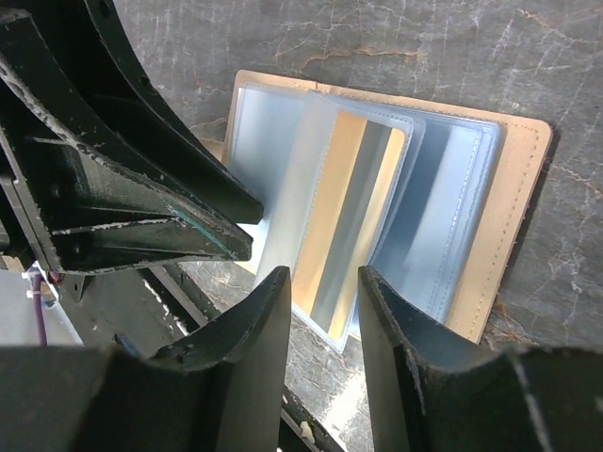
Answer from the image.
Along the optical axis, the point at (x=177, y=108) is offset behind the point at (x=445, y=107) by 11.8 centimeters.
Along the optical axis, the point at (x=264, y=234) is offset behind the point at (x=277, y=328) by 10.0 centimeters.
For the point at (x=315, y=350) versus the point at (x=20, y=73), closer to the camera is the point at (x=20, y=73).
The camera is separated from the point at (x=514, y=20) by 13.4 centimeters.
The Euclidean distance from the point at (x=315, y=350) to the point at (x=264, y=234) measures 6.3 centimeters.
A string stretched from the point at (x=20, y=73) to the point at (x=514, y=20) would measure 15.9 centimeters.
